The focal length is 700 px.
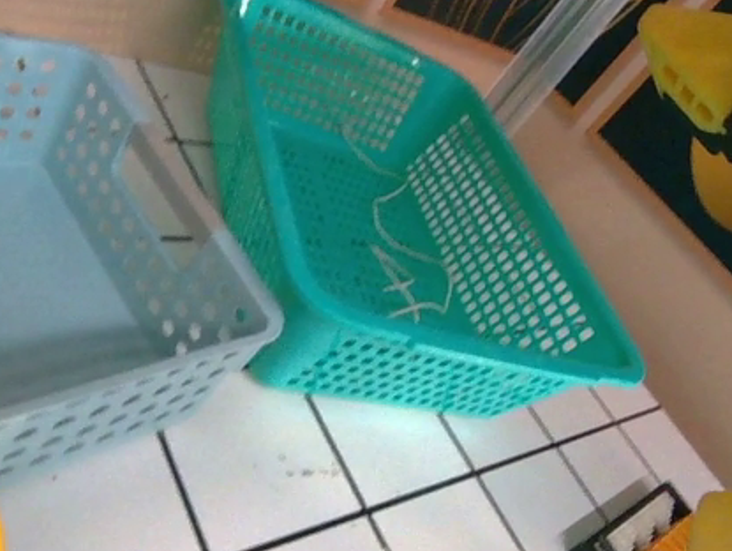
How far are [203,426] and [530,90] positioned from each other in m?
0.609

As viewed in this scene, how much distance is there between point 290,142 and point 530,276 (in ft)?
0.760

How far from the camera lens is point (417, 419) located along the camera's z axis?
45.5cm

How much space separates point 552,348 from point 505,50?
1.413ft

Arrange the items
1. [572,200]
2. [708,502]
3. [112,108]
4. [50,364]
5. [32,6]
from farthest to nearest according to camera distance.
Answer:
[572,200]
[32,6]
[112,108]
[50,364]
[708,502]

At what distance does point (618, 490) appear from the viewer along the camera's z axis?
531 millimetres

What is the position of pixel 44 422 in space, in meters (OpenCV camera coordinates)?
(-0.115, 0.053, 0.244)

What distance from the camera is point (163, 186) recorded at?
13.79 inches

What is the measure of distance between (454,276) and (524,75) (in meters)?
0.352

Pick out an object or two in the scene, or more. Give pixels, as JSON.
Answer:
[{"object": "pale wire", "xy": [410, 295]}]

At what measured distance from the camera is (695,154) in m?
0.709

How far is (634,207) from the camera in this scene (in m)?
0.751

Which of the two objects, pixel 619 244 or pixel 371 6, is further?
pixel 619 244

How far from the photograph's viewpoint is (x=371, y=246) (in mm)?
555

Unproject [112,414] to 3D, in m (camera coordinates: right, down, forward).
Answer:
(-0.103, 0.056, 0.278)

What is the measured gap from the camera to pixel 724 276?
27.17 inches

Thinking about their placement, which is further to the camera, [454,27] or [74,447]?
[454,27]

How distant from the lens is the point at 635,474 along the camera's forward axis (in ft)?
1.839
